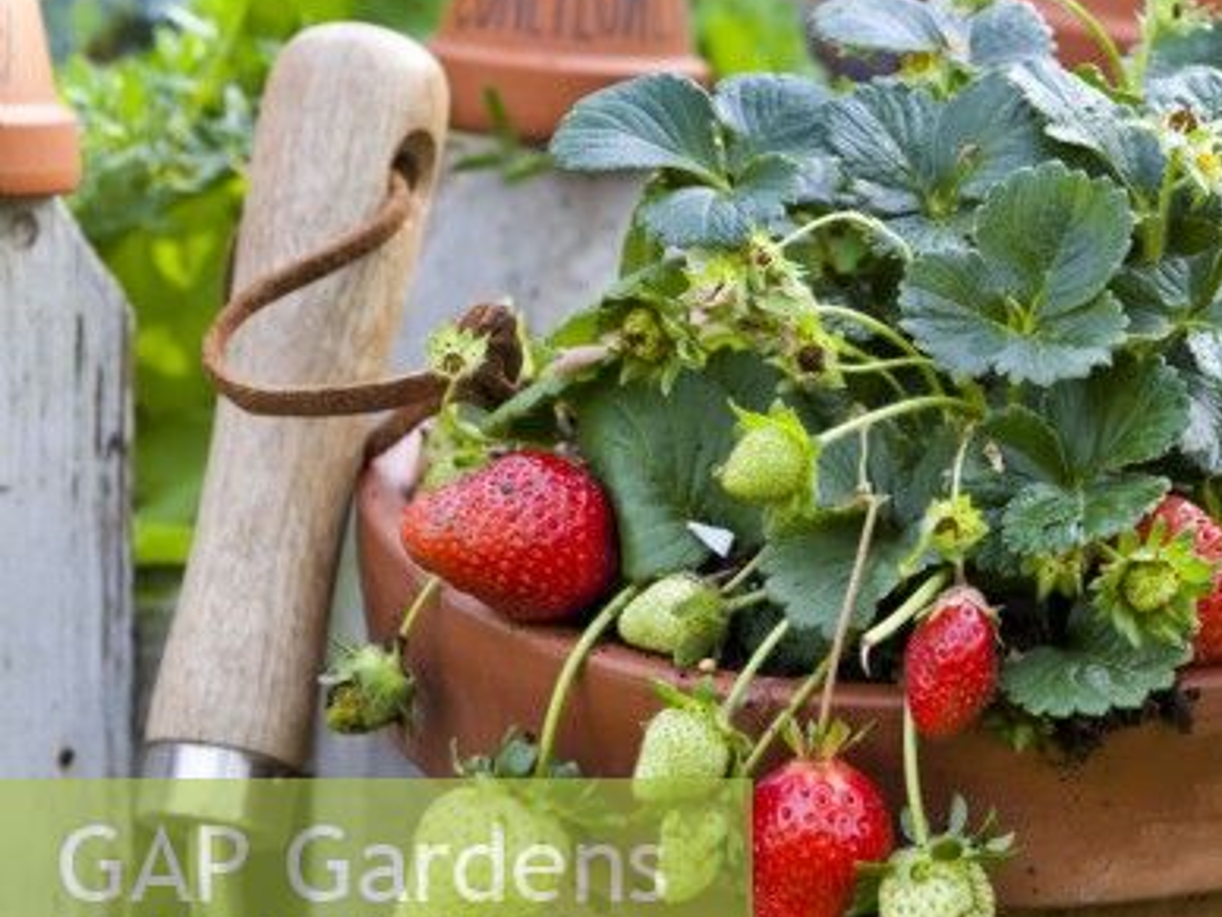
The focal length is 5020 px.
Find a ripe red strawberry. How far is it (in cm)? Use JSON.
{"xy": [518, 534], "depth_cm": 89.4}
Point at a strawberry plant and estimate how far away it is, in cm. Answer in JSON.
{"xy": [1018, 408], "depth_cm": 87.7}
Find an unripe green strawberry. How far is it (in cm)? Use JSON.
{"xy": [461, 858], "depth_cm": 87.7}
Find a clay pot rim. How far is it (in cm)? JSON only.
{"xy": [1201, 685], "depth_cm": 87.3}
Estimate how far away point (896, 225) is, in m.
0.916
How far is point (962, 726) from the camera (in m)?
0.859
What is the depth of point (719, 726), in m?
0.861
